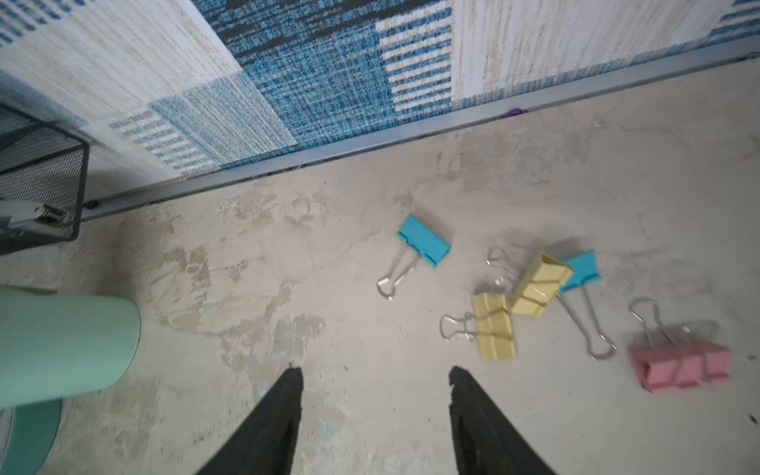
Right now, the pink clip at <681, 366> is 23.9 cm from the gripper tips.
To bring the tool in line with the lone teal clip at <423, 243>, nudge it right.
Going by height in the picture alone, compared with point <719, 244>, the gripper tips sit lower.
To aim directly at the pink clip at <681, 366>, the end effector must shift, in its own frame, down.
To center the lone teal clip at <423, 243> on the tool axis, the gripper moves 4.6 cm to the right and 3.8 cm down.
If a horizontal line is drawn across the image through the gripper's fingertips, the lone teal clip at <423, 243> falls above it.
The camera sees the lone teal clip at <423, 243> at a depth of 26.6 cm.
